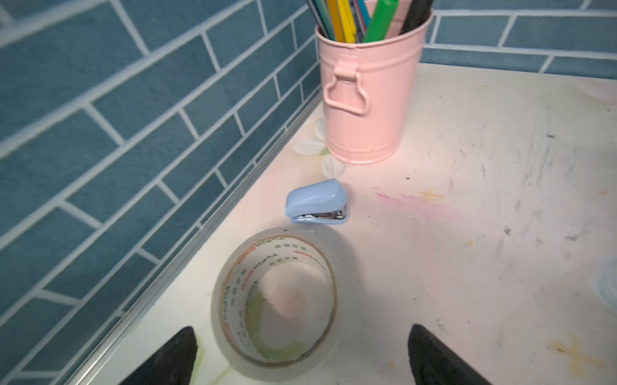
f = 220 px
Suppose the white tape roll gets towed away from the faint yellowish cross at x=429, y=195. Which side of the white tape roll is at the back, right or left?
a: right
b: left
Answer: a
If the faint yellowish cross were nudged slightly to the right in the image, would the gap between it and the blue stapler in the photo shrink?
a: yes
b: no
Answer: b
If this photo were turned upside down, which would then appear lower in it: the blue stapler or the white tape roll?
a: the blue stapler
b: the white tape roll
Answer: a
